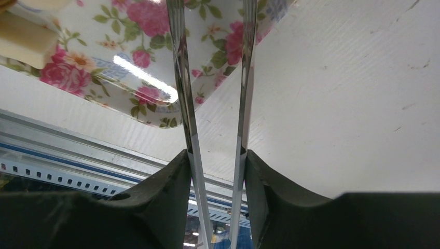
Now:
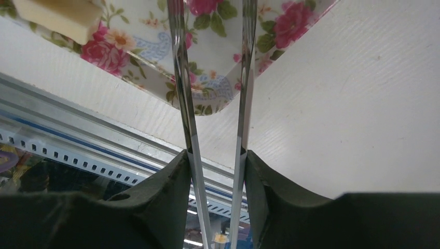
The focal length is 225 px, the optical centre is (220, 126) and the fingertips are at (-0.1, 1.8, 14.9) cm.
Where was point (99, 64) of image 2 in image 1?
[60, 85]
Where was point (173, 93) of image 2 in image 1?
[137, 108]
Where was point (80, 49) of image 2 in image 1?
[38, 72]
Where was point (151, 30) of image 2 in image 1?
[109, 51]
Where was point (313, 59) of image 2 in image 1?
[267, 70]
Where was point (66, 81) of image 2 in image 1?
[29, 101]
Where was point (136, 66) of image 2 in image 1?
[98, 84]
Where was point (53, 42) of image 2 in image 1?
[10, 67]
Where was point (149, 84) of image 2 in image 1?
[113, 101]
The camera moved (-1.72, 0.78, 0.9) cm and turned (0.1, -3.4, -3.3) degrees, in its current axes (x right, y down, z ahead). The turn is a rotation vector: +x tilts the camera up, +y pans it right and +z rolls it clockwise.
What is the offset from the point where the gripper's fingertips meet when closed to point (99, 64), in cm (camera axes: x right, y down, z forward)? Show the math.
In image 1: (60, 85)
Lens distortion: small, but the parallax is too slight for a reliable depth
Depth ≈ 14.3 cm
Right of the camera = (x − centre x) × depth ÷ focal length = (99 − 220) × 14.3 ÷ 225 = -7.7 cm
Down from the camera = (y − centre y) × depth ÷ focal length = (64 − 126) × 14.3 ÷ 225 = -3.9 cm
From the fingertips = (right, down, depth) − fingertips = (-7.7, -3.9, 14.3) − (-0.1, 1.8, 14.9) = (-7.6, -5.7, -0.6) cm
Is that point where the fingertips would close? no
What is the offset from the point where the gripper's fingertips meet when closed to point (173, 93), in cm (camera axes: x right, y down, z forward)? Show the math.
In image 1: (137, 108)
Lens distortion: small
Without the rotation = (137, 108) rotated by (-0.1, 3.4, 3.3) degrees = (153, 104)
Parallax in x = 153 − 173 = -20 px
Pixels from centre = 153 − 220 = -67 px
Depth = (focal length × move right − pixels from centre × move ahead) ÷ parallax = (225 × (-1.72) − (-67) × 0.9) ÷ (-20) = (-387 − (-60.3)) ÷ (-20) = -326.7 ÷ (-20) = 16.3 cm
Right of the camera = (x − centre x) × depth ÷ focal length = (173 − 220) × 16.3 ÷ 225 = -3.4 cm
Down from the camera = (y − centre y) × depth ÷ focal length = (93 − 126) × 16.3 ÷ 225 = -2.4 cm
From the fingertips = (right, down, depth) − fingertips = (-3.4, -2.4, 16.3) − (-0.1, 1.8, 14.9) = (-3.3, -4.2, 1.4) cm
Is that point where the fingertips would close? no
